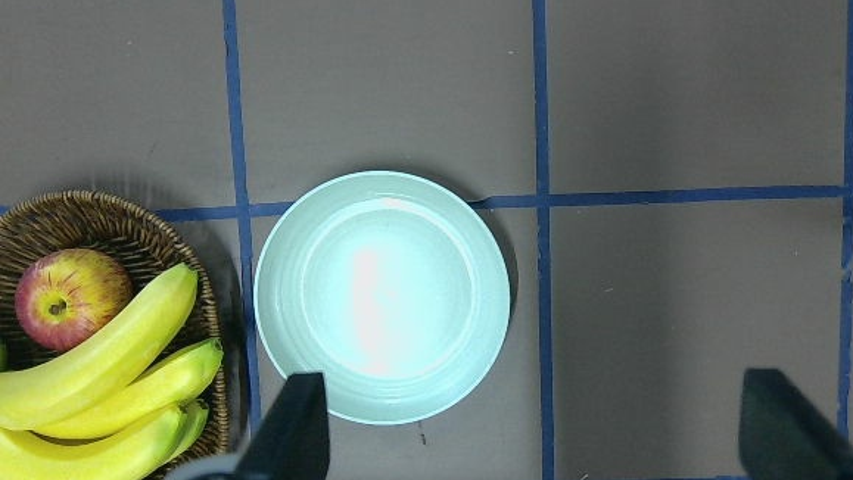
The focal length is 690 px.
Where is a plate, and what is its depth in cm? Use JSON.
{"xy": [385, 287], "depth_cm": 54.6}
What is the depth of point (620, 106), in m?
0.534
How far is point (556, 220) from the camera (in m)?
0.544
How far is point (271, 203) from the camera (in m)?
0.546
